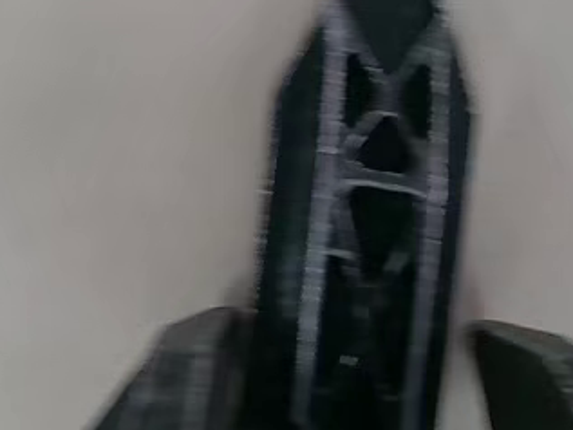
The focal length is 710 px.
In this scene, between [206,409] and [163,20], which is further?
[163,20]

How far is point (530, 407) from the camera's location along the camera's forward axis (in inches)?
3.15

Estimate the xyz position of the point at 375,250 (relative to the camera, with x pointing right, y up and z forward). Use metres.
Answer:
(0.011, -0.004, 0.086)

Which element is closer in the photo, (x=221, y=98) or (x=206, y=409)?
(x=206, y=409)

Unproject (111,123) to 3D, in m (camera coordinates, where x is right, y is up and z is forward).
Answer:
(-0.023, 0.012, 0.097)

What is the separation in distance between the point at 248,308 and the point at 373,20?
4.1cm

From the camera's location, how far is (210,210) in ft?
0.32

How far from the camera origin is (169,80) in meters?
0.10

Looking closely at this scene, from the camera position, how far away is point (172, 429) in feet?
0.21

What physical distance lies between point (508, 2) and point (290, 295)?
0.160 ft

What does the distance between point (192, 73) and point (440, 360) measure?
50 millimetres

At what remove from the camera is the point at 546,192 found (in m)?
0.10

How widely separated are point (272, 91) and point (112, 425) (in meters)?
0.05

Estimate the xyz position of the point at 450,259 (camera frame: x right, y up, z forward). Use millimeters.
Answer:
(20, -6, 86)

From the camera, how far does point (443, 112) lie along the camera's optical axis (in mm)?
85

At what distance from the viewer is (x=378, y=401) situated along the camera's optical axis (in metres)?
0.09

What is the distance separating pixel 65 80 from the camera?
0.320 feet

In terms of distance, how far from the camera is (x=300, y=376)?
0.09 metres

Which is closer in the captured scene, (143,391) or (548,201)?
(143,391)
